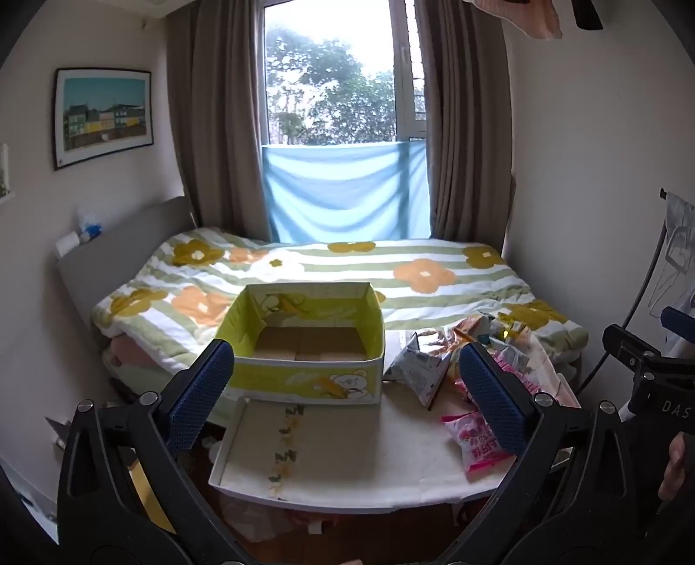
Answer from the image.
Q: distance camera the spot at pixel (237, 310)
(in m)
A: 0.545 metres.
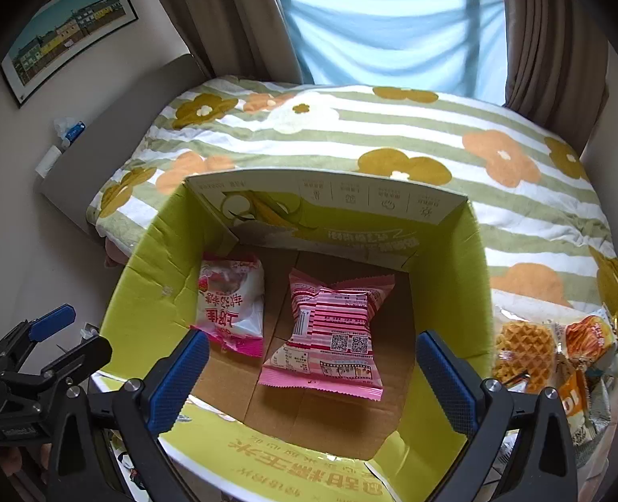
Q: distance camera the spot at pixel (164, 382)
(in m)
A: 0.067 metres.
